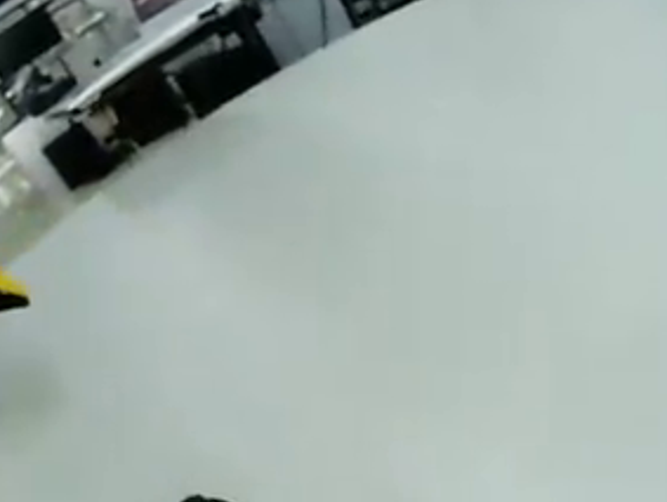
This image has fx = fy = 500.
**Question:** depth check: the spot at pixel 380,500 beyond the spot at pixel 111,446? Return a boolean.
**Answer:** false

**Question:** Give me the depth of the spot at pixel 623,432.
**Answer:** 13.1cm

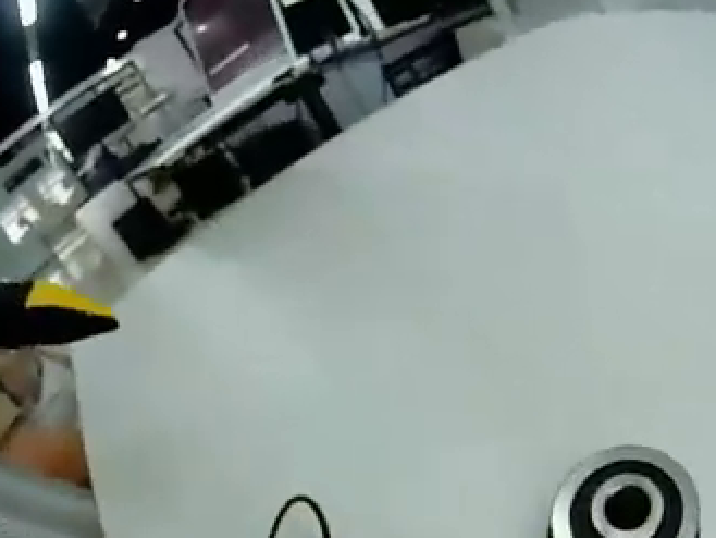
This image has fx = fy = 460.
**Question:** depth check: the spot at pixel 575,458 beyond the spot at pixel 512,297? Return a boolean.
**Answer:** false

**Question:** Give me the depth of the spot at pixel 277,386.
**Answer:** 22.5cm

